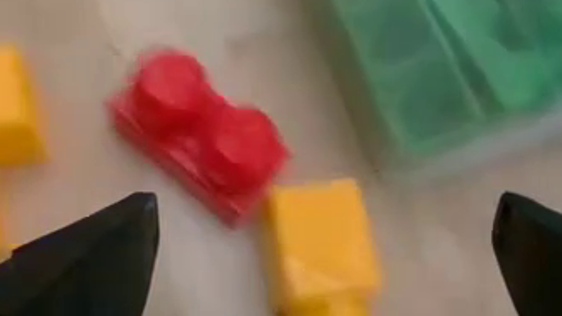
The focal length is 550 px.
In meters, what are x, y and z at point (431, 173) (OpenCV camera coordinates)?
(0.058, 0.006, 0.213)

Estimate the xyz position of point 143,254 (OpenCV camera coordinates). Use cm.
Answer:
(-2.4, 1.7, 9.7)

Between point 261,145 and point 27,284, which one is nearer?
point 27,284

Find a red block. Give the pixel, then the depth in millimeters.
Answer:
[201, 136], 179 millimeters

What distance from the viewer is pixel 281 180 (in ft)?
0.661

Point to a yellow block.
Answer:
(317,254)

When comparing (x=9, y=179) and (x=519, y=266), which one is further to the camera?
(x=9, y=179)

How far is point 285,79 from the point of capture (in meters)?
0.214

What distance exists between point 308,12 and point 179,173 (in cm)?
9.0

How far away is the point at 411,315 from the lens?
197mm

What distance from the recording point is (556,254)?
88 millimetres

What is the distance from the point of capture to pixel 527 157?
22.5cm

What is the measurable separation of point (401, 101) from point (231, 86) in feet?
0.210

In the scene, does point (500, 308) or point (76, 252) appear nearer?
point (76, 252)

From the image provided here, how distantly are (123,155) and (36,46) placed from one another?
0.174 feet

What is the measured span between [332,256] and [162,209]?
0.062 m

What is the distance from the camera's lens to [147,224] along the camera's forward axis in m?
0.098

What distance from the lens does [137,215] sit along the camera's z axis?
3.62 inches

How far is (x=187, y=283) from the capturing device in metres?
0.184
